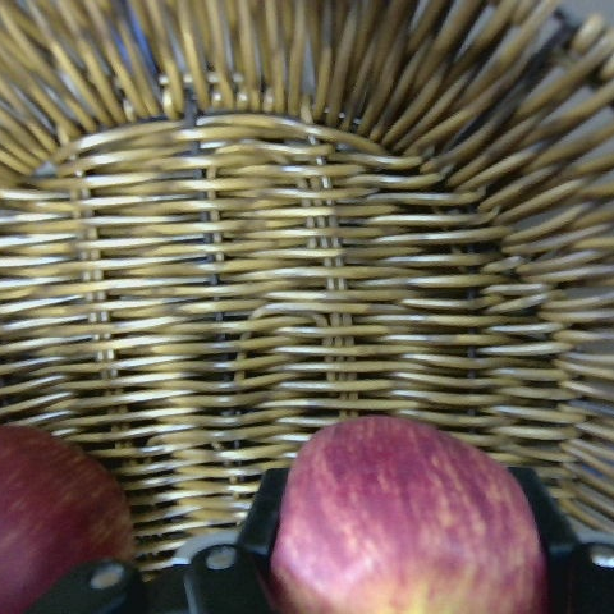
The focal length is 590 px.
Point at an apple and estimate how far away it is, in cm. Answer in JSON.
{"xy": [403, 521], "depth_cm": 10.4}
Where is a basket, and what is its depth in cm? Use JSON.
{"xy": [232, 227], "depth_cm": 15.0}
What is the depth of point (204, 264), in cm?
15.2
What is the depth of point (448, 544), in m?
0.102
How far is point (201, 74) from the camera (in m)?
0.135
